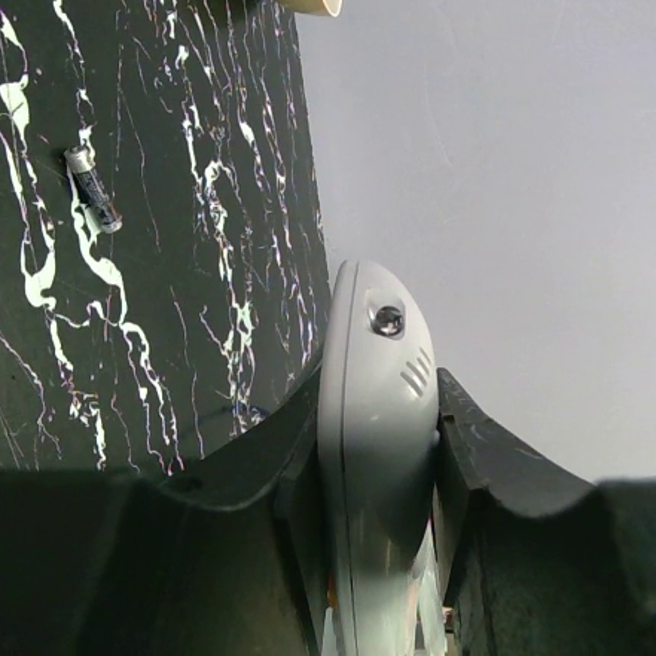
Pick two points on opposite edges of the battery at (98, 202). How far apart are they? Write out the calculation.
Physical size ≈ 4.3 cm
Edge pixels: (73, 147), (113, 232)
Size in the image = √((113 − 73)² + (232 − 147)²) = 94 px
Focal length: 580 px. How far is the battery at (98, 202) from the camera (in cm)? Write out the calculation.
Depth = focal length × physical size ÷ size in the image = 580 × 4.3 ÷ 94 = 26.5 cm
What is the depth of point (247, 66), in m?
0.48
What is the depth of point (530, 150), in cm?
68.2
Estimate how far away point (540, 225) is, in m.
0.71
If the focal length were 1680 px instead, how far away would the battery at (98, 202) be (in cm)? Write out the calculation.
Depth = focal length × physical size ÷ size in the image = 1680 × 4.3 ÷ 94 = 76.9 cm
